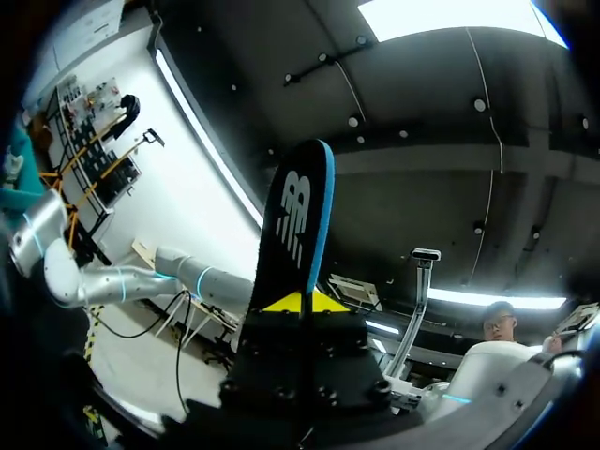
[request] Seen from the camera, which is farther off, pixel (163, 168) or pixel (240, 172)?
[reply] Pixel (240, 172)
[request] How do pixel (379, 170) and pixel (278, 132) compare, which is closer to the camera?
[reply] Pixel (379, 170)
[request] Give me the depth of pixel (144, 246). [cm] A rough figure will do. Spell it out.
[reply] Two hundred sixteen centimetres
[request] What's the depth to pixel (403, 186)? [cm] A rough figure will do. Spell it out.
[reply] Two hundred sixteen centimetres
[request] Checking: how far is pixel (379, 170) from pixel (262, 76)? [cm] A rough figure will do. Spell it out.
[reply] Two hundred four centimetres
